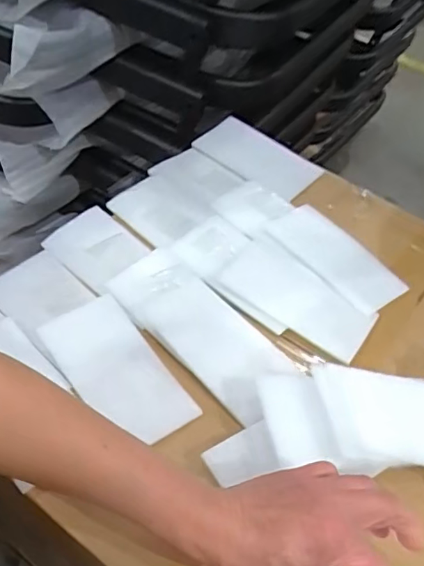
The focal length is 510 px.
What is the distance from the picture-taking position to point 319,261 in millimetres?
577

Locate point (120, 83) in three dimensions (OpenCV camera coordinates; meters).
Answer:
(-0.137, -0.273, 0.769)

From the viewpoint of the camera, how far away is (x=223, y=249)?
21.36 inches

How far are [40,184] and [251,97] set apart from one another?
0.332m

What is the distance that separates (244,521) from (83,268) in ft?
0.997

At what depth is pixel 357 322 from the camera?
20.58 inches

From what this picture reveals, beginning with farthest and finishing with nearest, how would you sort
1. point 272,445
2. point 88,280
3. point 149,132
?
point 149,132 > point 88,280 > point 272,445

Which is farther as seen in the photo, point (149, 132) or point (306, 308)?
point (149, 132)

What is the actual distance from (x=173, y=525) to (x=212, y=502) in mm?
28

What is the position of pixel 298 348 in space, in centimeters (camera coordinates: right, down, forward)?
(7.5, 6.5, 48.8)

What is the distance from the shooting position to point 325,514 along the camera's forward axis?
0.277 meters

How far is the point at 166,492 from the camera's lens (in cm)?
27.6

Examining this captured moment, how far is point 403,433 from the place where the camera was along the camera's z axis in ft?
1.320

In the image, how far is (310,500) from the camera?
0.938 ft

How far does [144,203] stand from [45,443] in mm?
377

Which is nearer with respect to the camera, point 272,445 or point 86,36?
point 272,445

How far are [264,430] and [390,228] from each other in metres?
0.349

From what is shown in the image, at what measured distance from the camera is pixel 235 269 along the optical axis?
0.530m

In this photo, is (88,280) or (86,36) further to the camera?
(86,36)

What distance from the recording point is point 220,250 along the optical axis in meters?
0.540

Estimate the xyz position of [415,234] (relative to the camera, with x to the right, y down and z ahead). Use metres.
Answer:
(0.224, -0.045, 0.657)

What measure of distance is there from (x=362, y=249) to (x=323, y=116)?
81.6cm

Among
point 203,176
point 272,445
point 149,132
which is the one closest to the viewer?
point 272,445
